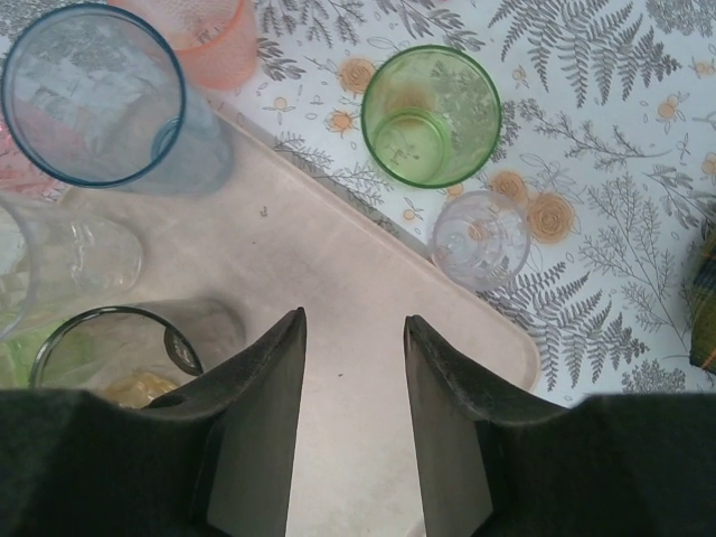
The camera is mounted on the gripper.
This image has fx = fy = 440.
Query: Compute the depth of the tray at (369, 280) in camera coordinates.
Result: The tray at (369, 280) lies at roughly 34.7 centimetres from the camera.
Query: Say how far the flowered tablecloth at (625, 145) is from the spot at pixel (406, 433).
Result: The spot at pixel (406, 433) lies at a distance from the flowered tablecloth at (625, 145) of about 29.2 centimetres.
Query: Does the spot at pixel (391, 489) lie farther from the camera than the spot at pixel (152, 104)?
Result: yes
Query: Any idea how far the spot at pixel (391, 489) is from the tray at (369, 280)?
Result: Taking depth into account, the spot at pixel (391, 489) and the tray at (369, 280) are 17.1 centimetres apart.
